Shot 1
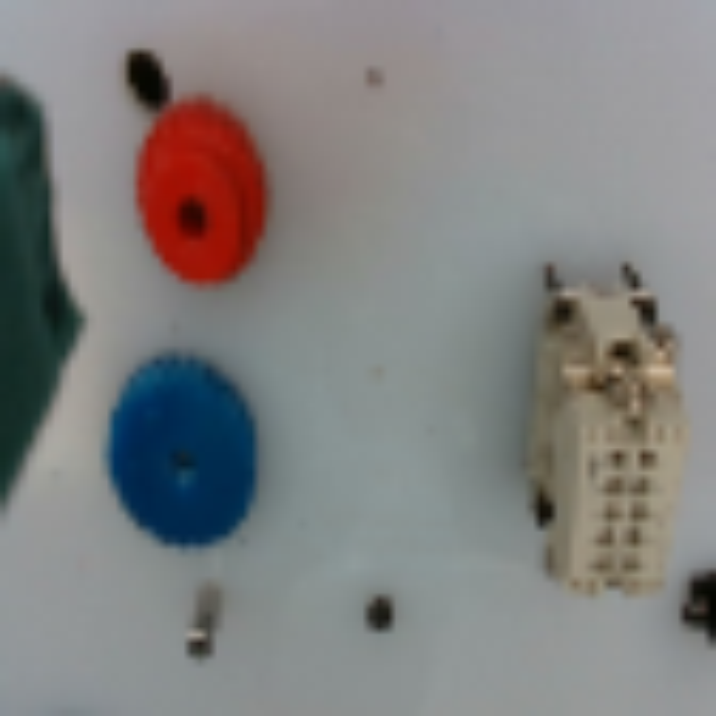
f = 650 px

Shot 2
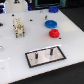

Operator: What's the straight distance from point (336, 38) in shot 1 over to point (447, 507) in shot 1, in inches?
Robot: I'd say 8.8 in.
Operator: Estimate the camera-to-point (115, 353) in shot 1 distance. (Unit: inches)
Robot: 12.2 in.
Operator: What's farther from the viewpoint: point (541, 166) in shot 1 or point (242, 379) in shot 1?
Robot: Point (242, 379) in shot 1 is farther.
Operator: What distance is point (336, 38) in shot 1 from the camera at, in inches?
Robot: That's 10.0 in.
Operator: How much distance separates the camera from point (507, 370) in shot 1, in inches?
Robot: 11.3 in.
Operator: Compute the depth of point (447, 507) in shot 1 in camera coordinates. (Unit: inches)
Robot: 12.4 in, roughly.
